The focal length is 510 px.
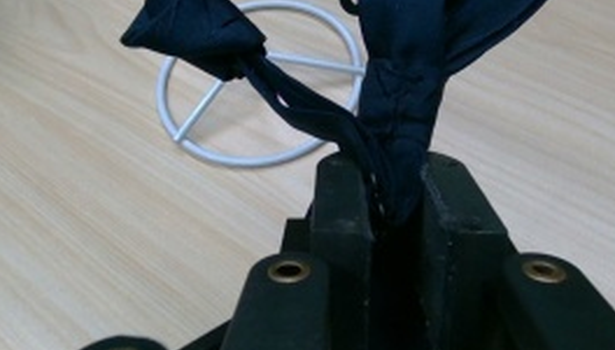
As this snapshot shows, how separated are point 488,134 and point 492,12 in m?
0.227

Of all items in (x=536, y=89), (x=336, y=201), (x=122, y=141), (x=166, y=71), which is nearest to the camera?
(x=336, y=201)

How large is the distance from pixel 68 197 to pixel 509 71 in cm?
28.5

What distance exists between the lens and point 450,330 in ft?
0.249

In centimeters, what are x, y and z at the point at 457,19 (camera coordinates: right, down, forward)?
(2.6, -2.7, 8.6)

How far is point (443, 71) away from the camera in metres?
0.085

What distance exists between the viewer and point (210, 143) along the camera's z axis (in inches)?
12.57

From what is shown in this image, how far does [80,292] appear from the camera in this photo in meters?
0.281

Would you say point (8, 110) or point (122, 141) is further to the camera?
point (8, 110)

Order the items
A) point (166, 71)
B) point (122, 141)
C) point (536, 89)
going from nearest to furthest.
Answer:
point (536, 89) → point (122, 141) → point (166, 71)

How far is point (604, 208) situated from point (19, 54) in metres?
0.402

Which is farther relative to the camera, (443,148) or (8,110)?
(8,110)

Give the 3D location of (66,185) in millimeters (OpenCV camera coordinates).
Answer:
(-145, 6, 317)

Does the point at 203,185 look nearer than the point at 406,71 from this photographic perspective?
No

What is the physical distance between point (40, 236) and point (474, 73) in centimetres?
28.0

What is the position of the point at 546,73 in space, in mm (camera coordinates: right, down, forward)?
(154, -65, 314)

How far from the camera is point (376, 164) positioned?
3.51 inches

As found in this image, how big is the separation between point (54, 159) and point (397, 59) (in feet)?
0.982

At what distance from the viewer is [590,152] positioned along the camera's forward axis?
0.928 feet

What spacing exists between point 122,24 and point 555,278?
381 mm

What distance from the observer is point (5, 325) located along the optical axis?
279 mm

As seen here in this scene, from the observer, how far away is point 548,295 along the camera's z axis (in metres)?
0.063

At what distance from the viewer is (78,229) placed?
0.987ft
